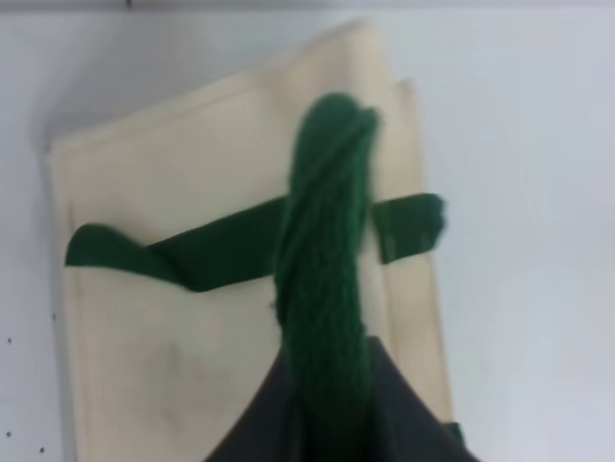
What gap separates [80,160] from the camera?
404 mm

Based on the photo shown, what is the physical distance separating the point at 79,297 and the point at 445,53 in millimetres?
304

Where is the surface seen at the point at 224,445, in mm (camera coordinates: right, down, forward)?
(-12, 30, 83)

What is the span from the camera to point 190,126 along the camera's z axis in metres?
0.392

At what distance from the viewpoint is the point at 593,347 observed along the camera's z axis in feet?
1.408

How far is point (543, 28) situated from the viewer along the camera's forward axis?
44.3 cm

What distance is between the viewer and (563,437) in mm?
420

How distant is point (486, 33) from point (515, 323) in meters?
0.209

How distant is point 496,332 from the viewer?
0.418 meters

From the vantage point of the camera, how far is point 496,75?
1.418ft

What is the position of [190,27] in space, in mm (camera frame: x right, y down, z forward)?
(-82, -142, 422)

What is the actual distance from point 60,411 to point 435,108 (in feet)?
1.069

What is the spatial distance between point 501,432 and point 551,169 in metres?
0.190

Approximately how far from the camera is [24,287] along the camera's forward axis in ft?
1.304

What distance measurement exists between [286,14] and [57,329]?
27.0 cm

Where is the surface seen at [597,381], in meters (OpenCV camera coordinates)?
(0.209, 0.108, 0.428)

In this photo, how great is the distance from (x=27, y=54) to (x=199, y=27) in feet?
0.378

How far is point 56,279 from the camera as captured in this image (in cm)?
40.1
